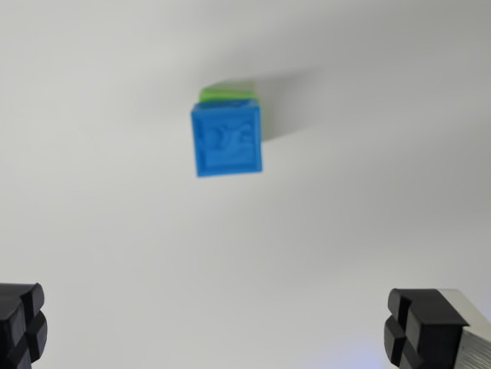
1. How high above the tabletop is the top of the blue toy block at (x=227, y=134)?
10.5 cm.
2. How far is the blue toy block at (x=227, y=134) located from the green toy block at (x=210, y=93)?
8.2 cm.
